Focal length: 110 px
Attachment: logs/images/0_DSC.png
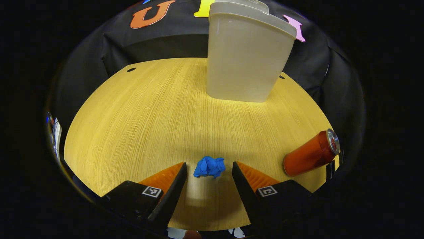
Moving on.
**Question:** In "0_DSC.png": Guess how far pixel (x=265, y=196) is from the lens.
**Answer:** ~5 cm

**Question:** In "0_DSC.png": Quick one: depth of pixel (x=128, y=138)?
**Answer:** ~16 cm

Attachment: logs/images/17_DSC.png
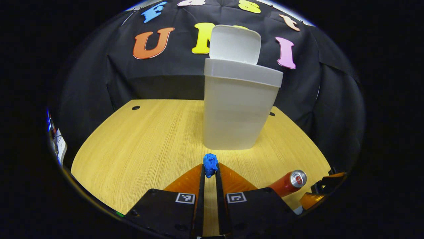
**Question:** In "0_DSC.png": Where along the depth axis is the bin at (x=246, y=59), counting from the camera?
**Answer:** ~16 cm

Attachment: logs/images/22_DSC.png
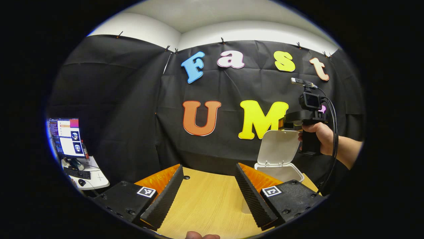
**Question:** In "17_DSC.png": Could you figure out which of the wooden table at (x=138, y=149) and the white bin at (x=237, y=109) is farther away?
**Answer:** the wooden table

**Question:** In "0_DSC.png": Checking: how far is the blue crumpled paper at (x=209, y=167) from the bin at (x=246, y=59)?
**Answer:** ~21 cm

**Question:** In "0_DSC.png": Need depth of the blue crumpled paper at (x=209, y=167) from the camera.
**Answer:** ~13 cm

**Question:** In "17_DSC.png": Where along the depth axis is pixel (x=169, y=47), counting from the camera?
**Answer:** ~47 cm

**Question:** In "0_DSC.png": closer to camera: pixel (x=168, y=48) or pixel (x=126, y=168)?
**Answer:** pixel (x=126, y=168)

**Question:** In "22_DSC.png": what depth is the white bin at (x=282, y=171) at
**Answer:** ~36 cm

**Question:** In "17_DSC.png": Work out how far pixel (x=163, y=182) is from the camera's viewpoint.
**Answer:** ~22 cm

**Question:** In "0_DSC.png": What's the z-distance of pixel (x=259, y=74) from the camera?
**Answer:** ~19 cm

